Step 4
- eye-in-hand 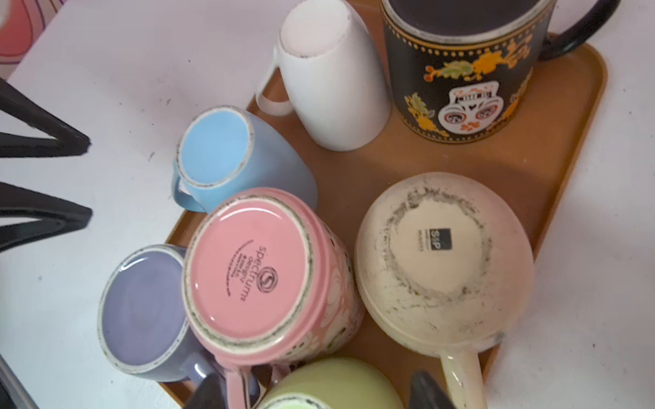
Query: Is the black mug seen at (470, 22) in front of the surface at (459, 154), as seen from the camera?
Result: yes
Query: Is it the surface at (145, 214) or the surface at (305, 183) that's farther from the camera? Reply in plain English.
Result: Of the surface at (145, 214) and the surface at (305, 183), the more distant from the viewpoint is the surface at (145, 214).
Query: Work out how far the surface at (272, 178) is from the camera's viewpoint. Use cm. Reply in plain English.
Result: The distance between the lens and the surface at (272, 178) is 24.7 cm.
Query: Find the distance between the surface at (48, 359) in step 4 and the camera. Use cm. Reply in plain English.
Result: From the lens, the surface at (48, 359) in step 4 is about 34.7 cm away.
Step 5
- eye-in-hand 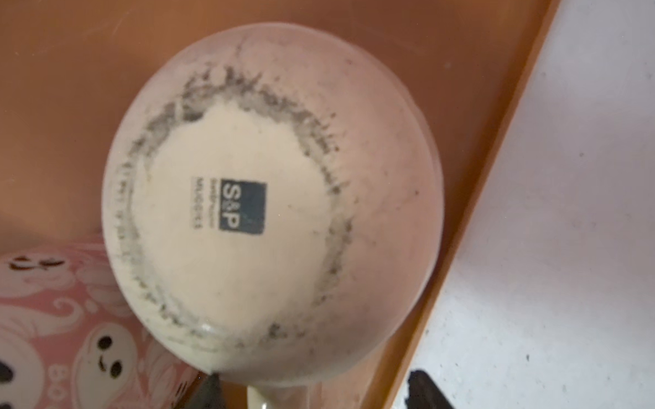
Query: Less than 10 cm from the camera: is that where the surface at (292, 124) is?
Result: yes
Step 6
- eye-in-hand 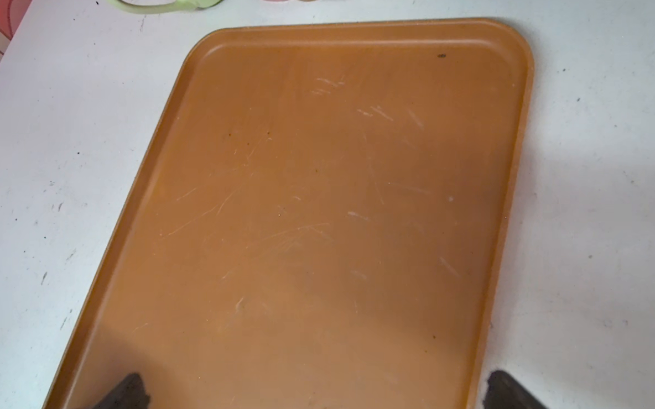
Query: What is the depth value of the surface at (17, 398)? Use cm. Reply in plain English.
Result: The distance from the camera to the surface at (17, 398) is 30.2 cm.
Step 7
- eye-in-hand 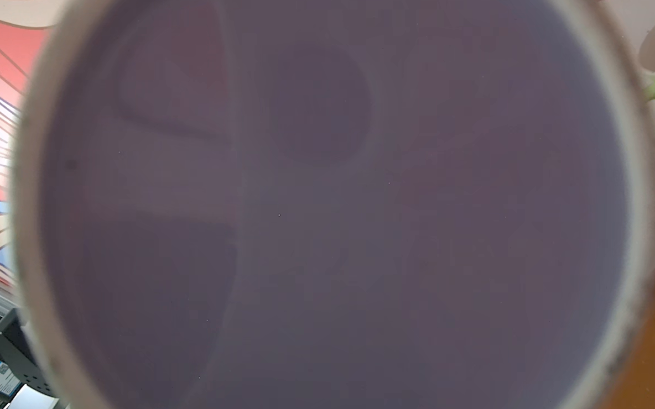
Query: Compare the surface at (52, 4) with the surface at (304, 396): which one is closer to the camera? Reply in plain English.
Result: When the surface at (52, 4) and the surface at (304, 396) are compared by distance to the camera, the closer is the surface at (304, 396).
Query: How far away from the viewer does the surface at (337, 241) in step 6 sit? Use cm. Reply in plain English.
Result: The range from the camera to the surface at (337, 241) in step 6 is 22.3 cm.
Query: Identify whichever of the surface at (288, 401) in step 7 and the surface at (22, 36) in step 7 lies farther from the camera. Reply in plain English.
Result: Of the surface at (288, 401) in step 7 and the surface at (22, 36) in step 7, the camera is farther from the surface at (22, 36) in step 7.
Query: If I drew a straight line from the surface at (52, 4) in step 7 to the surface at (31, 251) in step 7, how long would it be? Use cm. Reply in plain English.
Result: The distance from the surface at (52, 4) in step 7 to the surface at (31, 251) in step 7 is 76.5 cm.
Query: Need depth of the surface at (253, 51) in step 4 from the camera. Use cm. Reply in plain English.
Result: The surface at (253, 51) in step 4 appears at a camera distance of 39.8 cm.
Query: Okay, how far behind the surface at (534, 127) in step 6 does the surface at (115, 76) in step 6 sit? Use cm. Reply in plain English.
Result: Depth-wise, the surface at (115, 76) in step 6 exceeds the surface at (534, 127) in step 6 by 17.6 cm.
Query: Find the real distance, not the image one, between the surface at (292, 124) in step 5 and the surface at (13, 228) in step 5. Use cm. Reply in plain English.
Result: The Euclidean distance from the surface at (292, 124) in step 5 to the surface at (13, 228) in step 5 measures 19.1 cm.
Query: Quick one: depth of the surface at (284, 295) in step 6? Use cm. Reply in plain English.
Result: Relative to the camera, the surface at (284, 295) in step 6 sits at a depth of 22.7 cm.
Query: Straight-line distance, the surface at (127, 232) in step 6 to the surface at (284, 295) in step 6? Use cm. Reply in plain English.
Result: The direct distance between the surface at (127, 232) in step 6 and the surface at (284, 295) in step 6 works out to 15.4 cm.
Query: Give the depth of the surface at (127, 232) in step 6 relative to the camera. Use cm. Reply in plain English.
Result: The camera is separated from the surface at (127, 232) in step 6 by 29.5 cm.
